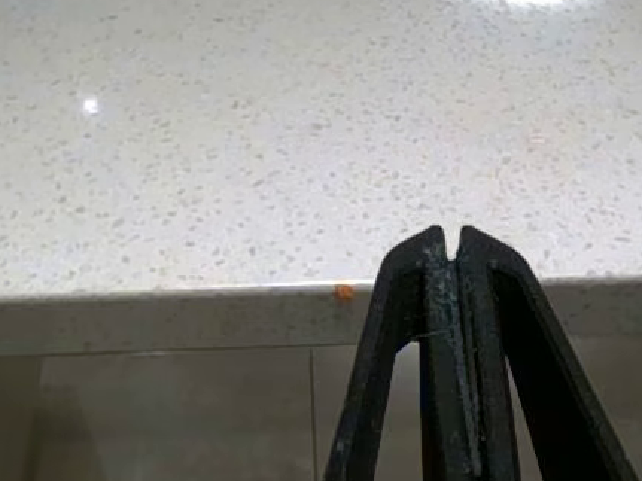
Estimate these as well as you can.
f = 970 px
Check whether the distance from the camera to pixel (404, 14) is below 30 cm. No
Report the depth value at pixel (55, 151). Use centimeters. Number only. 44.2
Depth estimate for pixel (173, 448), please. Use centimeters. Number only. 131.1
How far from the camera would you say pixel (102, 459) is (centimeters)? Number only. 130.1
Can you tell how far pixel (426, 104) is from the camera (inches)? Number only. 18.4
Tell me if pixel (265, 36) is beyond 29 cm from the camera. Yes
